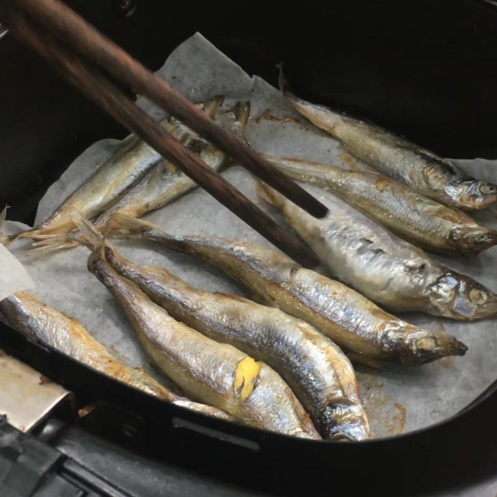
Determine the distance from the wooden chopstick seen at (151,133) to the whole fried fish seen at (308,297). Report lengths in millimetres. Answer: 99
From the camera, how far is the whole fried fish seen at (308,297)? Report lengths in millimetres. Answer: 333
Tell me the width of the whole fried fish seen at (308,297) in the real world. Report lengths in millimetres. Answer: 18
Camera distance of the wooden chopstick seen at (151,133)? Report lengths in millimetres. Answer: 273
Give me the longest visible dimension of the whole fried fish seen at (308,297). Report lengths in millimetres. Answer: 148
